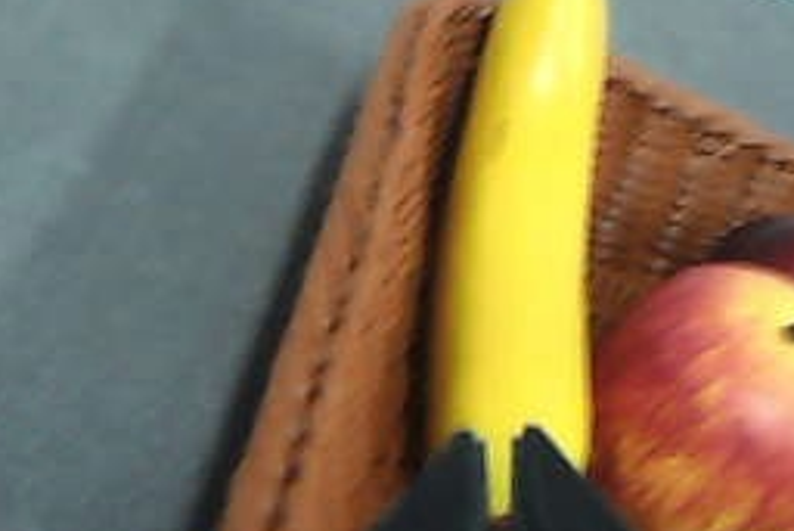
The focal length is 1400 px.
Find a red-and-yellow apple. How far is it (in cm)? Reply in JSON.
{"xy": [736, 386], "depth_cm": 32.3}
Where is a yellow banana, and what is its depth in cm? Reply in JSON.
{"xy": [510, 355], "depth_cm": 32.1}
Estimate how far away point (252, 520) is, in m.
0.237
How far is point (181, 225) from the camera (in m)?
0.378
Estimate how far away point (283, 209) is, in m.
0.404
